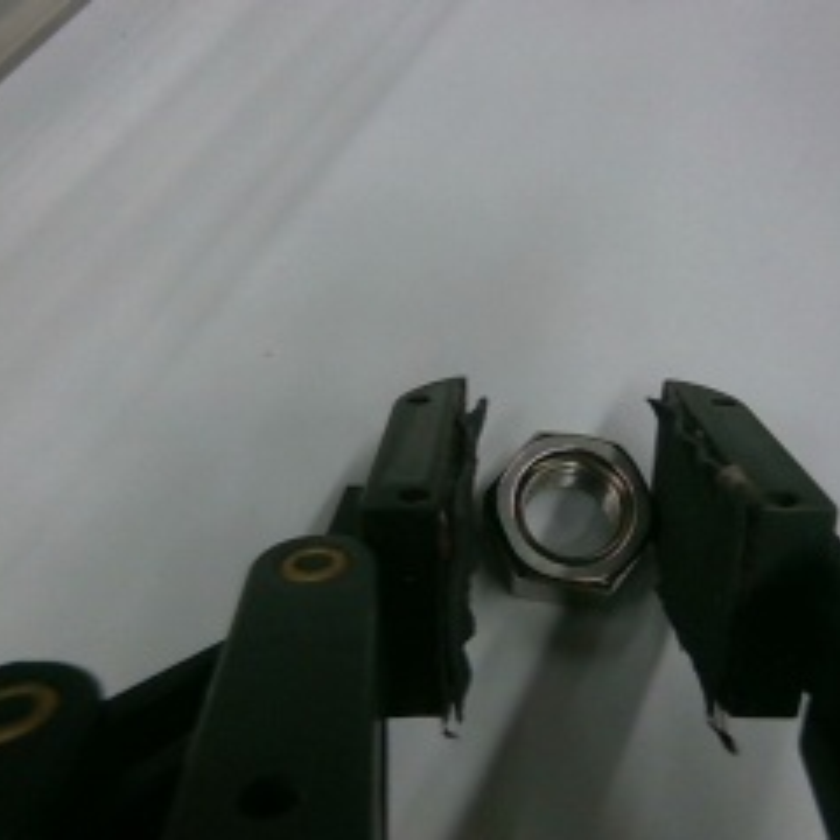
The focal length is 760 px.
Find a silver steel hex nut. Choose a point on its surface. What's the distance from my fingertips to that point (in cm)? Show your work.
Where the fingertips would meet: at (558, 470), depth ≈ 11.4 cm
Silver steel hex nut: at (579, 467), depth ≈ 9.5 cm
Forward = object depth - fingertip depth = 9.5 - 11.4 = -1.9 cm
Right of the fingertips ≈ 0.1 cm
Down from the fingertips ≈ -0.2 cm
Total distance = √(forward² + right² + down²) = √((-1.9)² + 0.1² + (-0.2)²) = 1.9 cm
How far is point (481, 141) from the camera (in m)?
0.139
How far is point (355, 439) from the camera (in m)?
0.115
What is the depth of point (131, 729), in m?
0.060
